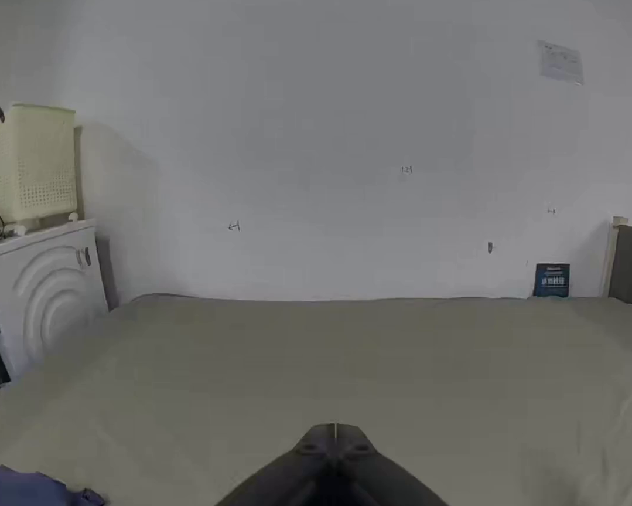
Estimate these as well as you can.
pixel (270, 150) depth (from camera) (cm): 118.7
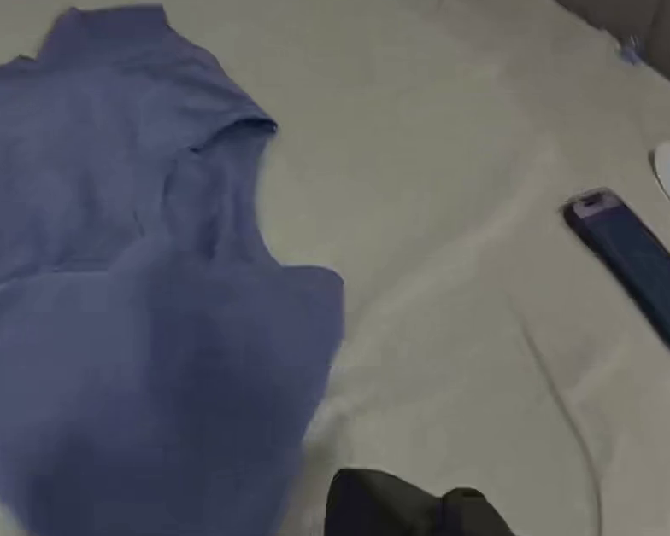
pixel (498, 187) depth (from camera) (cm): 37.5
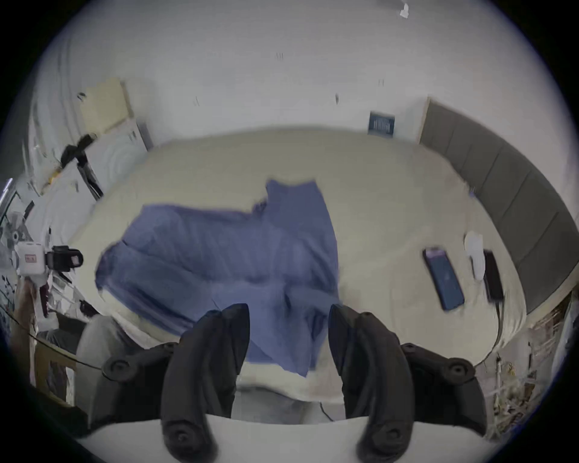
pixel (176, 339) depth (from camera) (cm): 23.2
